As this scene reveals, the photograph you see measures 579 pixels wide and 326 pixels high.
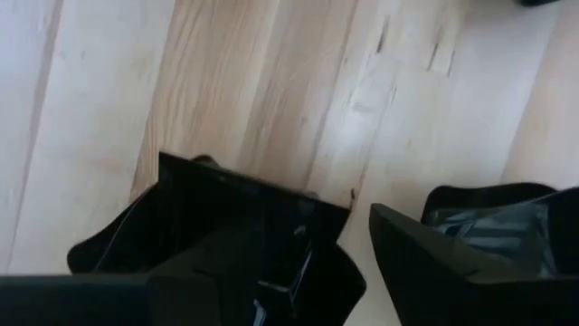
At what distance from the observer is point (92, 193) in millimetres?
136

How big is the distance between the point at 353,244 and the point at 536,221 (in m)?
0.082

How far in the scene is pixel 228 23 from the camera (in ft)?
0.429

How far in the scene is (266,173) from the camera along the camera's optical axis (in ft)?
0.465

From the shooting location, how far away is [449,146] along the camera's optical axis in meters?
0.148

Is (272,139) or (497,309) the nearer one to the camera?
(497,309)

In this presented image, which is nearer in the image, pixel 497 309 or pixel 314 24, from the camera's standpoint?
pixel 497 309

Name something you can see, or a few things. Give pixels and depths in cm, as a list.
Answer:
- squarish black plate [203, 201]: 10.8 cm

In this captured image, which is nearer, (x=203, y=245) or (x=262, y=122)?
(x=203, y=245)

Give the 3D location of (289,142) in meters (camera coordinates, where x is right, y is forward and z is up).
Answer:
(0.000, 0.141, 0.010)

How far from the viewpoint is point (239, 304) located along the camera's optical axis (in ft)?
0.249

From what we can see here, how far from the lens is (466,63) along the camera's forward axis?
14.3 cm

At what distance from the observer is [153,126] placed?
13.4cm

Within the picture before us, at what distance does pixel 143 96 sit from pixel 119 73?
0.014 m

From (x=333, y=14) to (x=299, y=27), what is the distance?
17 millimetres

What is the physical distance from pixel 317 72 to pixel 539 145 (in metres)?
0.122

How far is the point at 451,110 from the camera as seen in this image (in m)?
0.145

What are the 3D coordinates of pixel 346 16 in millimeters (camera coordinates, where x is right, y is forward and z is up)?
(26, 135, 68)
